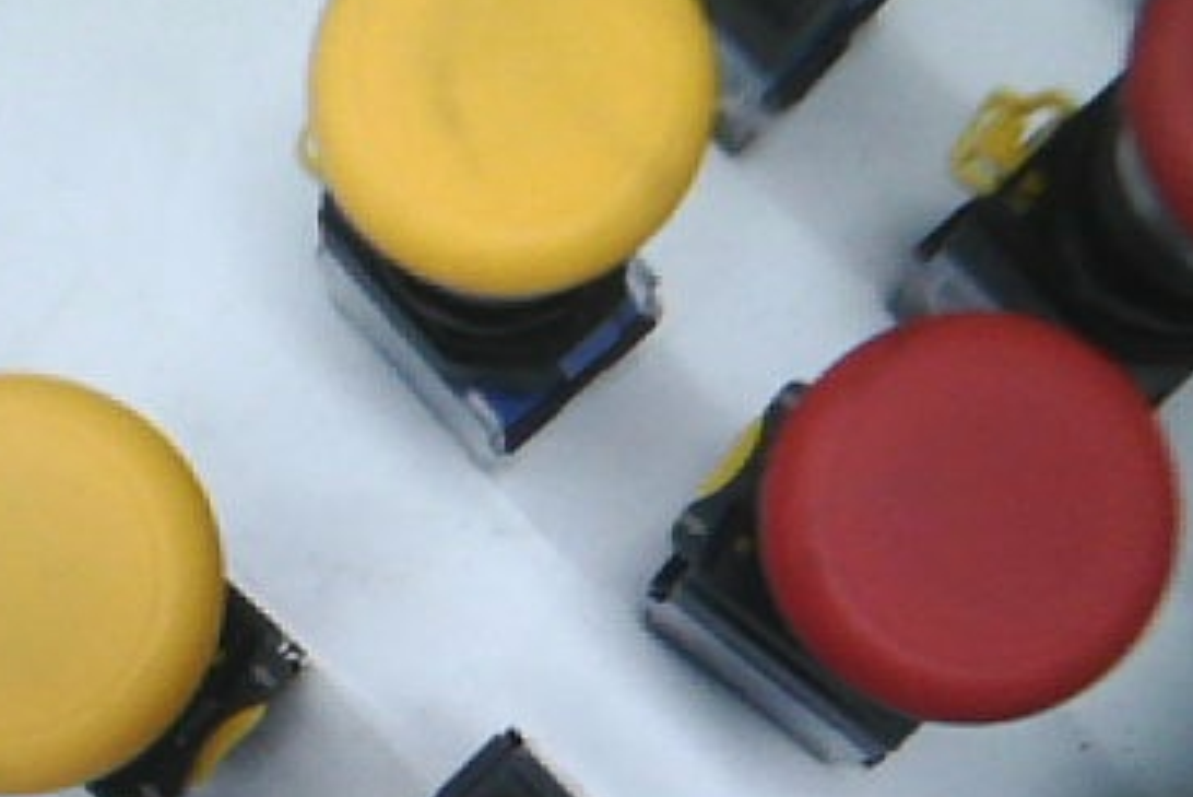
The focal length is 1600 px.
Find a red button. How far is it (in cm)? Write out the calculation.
Position in the image: (971, 493)
Edge pixels: (762, 518), (1174, 518)
Size in the image = 1174 - 762 = 412 px
True size ≈ 3.7 cm
Depth = focal length · true size / size in the image = 1600 · 3.7 / 412 = 14.4 cm
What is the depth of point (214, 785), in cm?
21.8
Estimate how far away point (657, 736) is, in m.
0.220
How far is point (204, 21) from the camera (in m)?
0.229
